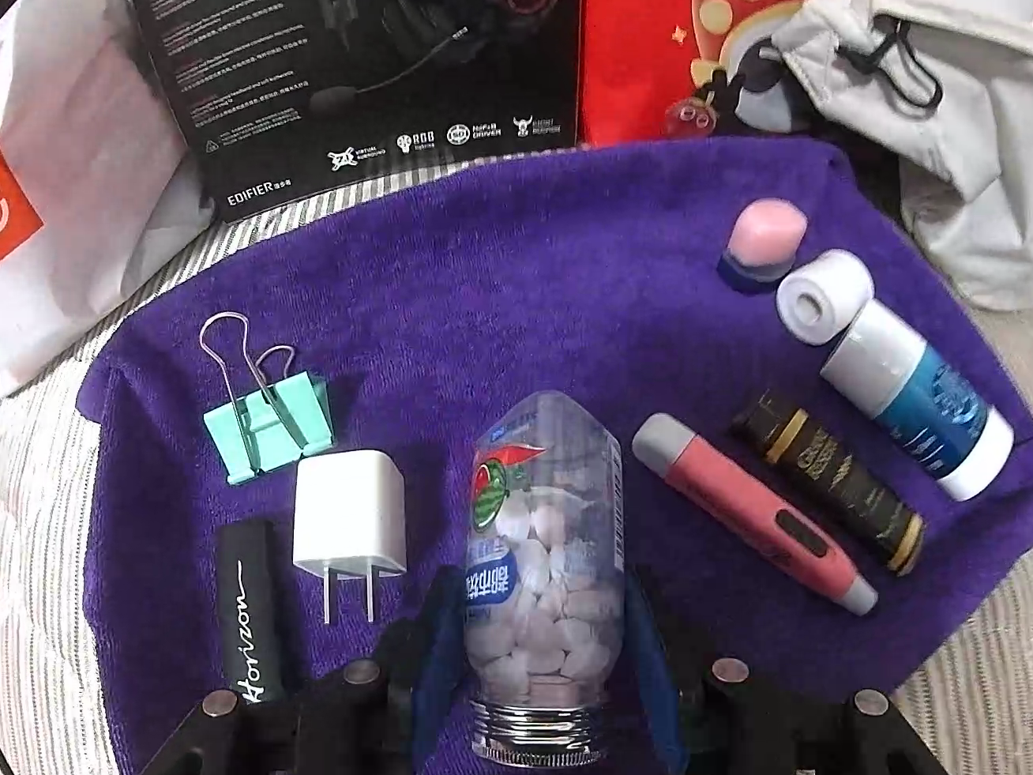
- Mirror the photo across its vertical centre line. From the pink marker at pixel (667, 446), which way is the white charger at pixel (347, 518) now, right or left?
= right
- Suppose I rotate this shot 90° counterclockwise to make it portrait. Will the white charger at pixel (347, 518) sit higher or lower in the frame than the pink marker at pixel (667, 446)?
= lower
